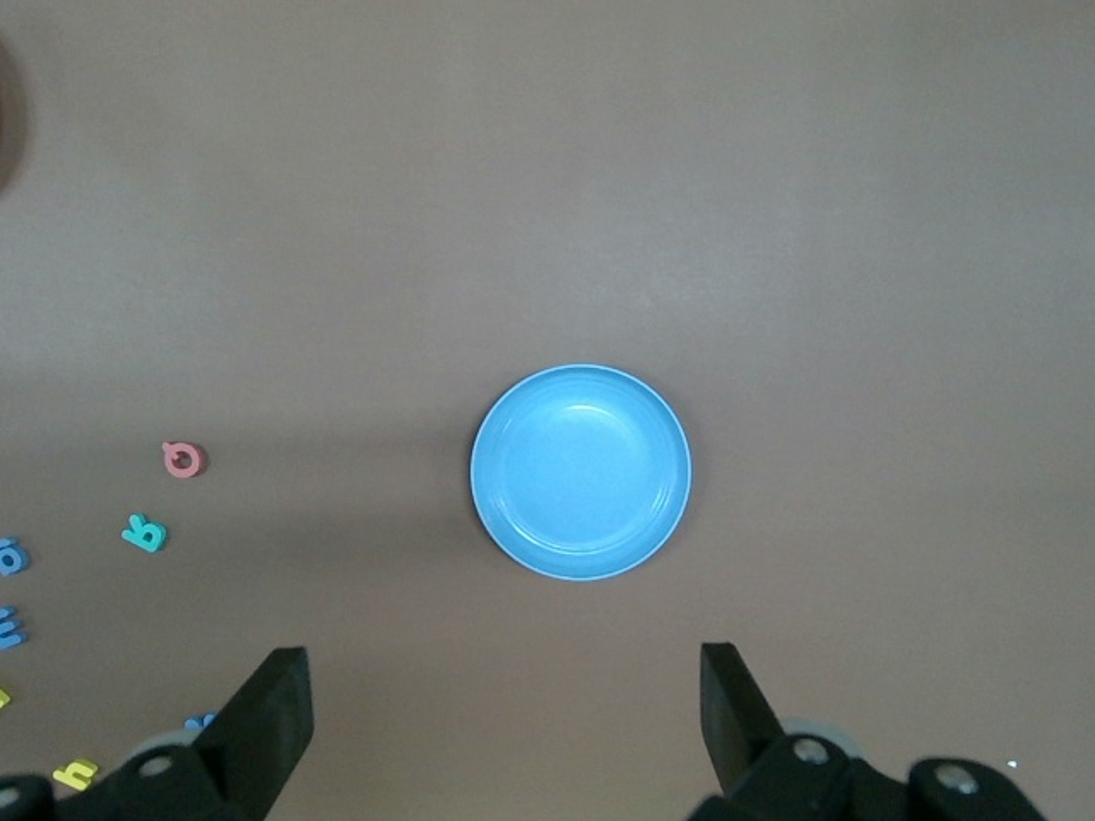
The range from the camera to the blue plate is 24.2 inches.
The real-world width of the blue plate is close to 7.9 inches.
